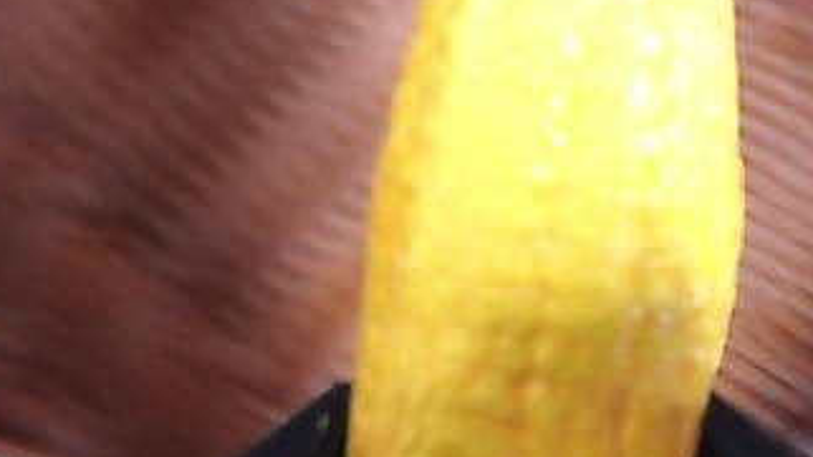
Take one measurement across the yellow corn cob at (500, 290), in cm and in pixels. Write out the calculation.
Real size ≈ 3.8 cm
Edges: (367, 275), (726, 318)
Size in pixels = √((726 - 367)² + (318 - 275)²) = 362 px
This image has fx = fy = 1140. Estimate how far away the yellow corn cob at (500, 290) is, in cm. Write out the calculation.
Distance from the camera = focal length × real size / size in pixels = 1140 × 3.8 / 362 = 12.0 cm
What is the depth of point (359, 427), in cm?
12.2
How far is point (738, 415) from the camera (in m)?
0.132
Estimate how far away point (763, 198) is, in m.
0.266
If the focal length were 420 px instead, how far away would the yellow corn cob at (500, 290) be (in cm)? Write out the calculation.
Distance from the camera = focal length × real size / size in pixels = 420 × 3.8 / 362 = 4.4 cm
